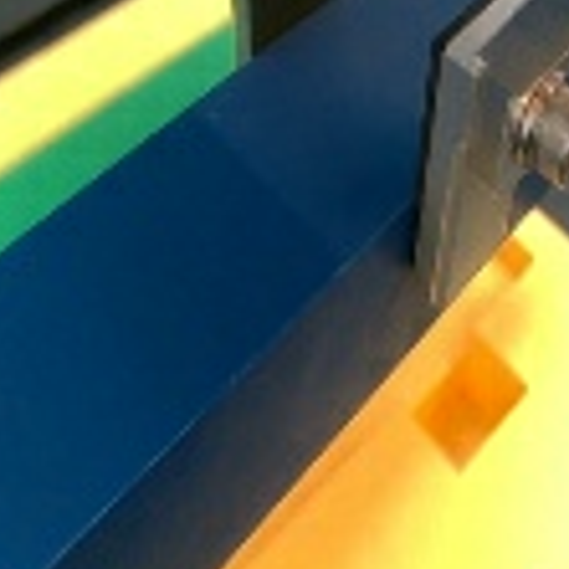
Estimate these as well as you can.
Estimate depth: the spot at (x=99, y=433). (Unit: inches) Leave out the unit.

4.0

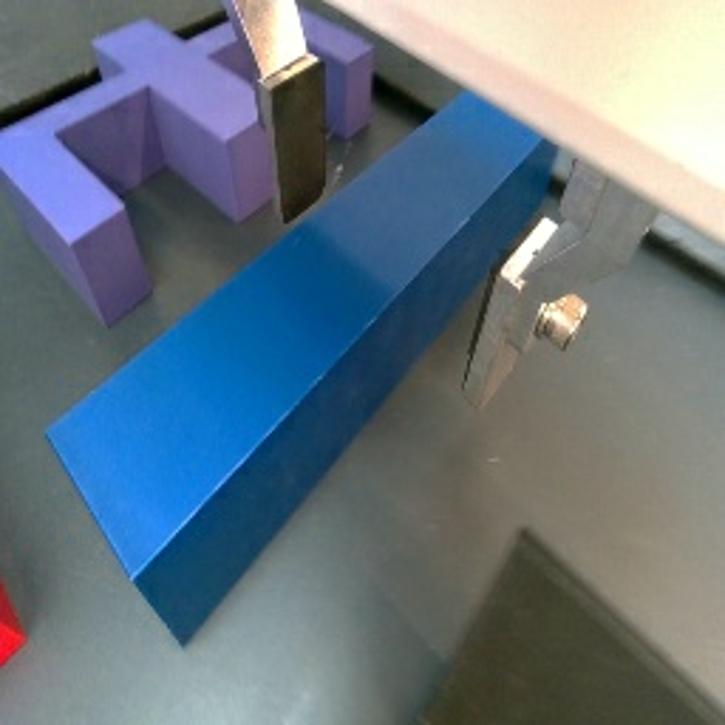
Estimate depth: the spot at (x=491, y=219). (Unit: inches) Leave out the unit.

6.2

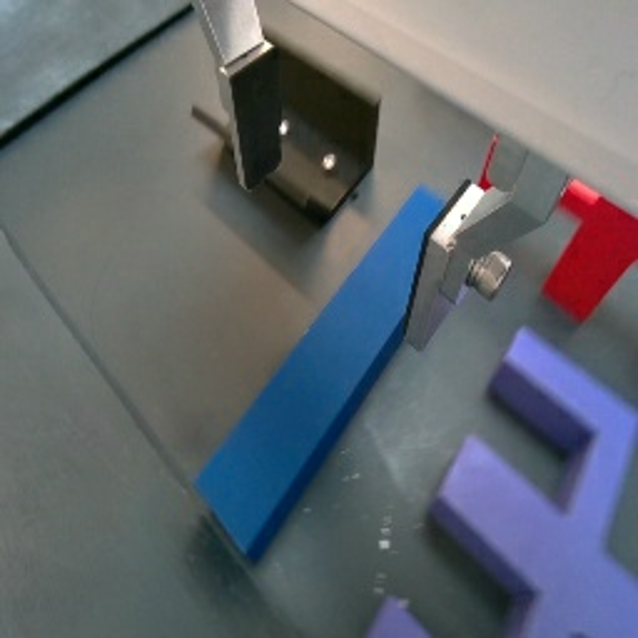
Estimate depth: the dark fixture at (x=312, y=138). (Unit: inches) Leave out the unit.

12.9

